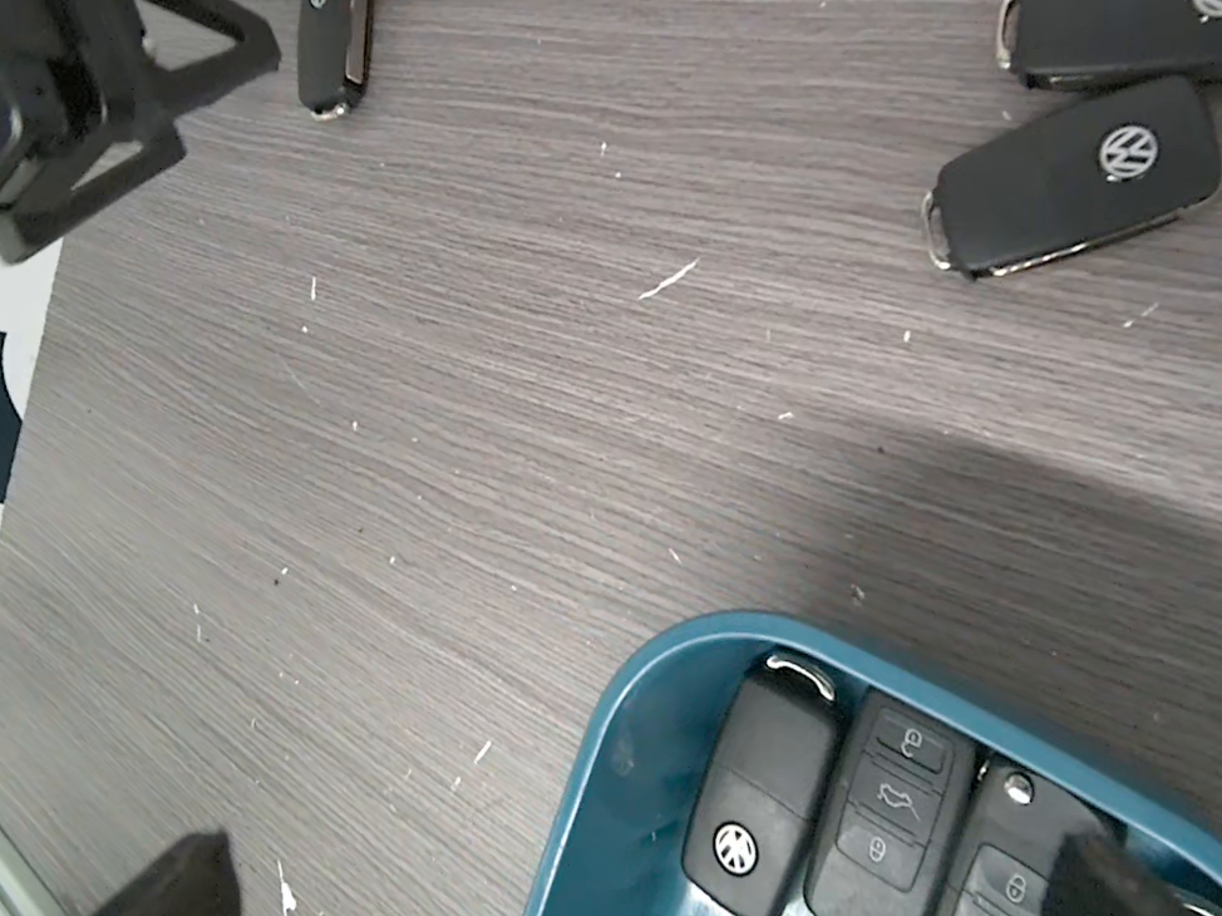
1. How much jaw opening does the black car key at pixel (x=1108, y=163) require? Reply in plain English.
Close to 3.4 cm.
2. What's the camera depth reading for the black car key at pixel (x=1108, y=163)? Reply in plain English.
Maybe 20.8 cm.
